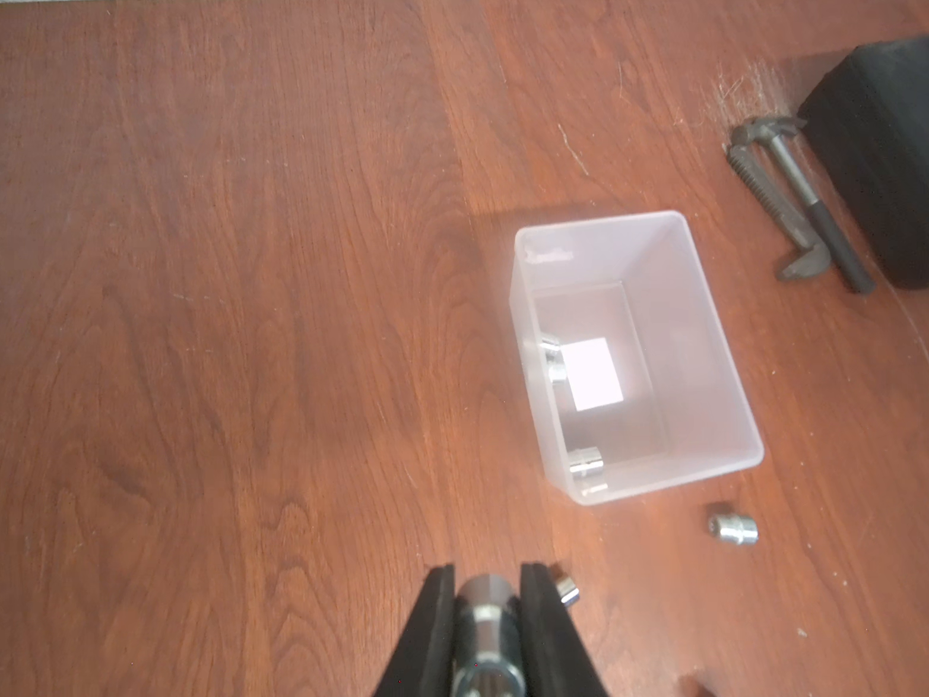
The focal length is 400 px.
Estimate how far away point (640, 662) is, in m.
0.245
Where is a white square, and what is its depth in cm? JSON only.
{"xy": [591, 374], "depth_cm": 28.8}
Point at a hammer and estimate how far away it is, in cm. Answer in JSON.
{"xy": [766, 131], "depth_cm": 36.0}
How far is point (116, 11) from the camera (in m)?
0.344
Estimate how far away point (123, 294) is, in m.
0.270
